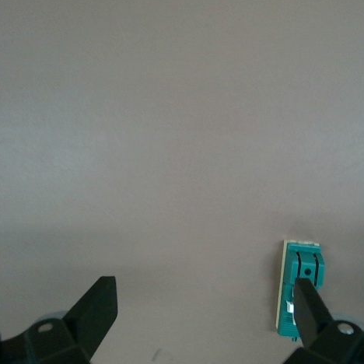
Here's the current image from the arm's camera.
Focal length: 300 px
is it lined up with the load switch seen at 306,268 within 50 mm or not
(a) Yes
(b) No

b

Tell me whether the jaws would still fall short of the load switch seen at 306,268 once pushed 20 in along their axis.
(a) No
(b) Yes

a

